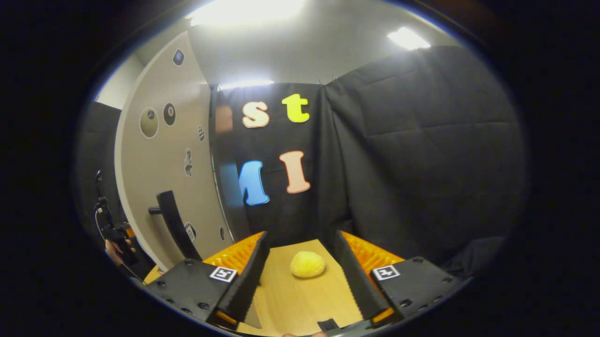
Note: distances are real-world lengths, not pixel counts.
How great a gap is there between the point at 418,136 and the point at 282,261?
27.1 centimetres

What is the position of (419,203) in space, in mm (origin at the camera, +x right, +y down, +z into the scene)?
(164, 49, 156)

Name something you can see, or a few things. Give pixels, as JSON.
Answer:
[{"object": "wooden table", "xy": [290, 299]}, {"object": "door", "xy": [159, 154]}]

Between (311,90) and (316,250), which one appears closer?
(316,250)

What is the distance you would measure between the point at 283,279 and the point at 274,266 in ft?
0.111

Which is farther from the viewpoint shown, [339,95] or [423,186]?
[339,95]

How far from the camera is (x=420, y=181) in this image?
0.500ft

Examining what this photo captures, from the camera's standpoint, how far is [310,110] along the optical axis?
273 mm

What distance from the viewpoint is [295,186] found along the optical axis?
0.258 m

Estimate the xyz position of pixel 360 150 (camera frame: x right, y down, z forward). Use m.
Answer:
(0.096, -0.041, 0.227)

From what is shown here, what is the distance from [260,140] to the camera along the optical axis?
0.244 meters

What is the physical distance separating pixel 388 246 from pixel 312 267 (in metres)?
0.146

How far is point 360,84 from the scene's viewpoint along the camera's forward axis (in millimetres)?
200

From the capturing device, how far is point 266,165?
24.5 cm

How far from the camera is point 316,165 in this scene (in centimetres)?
27.0

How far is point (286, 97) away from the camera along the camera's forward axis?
0.864 ft

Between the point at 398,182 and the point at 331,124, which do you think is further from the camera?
the point at 331,124

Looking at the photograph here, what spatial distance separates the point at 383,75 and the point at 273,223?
0.338 meters
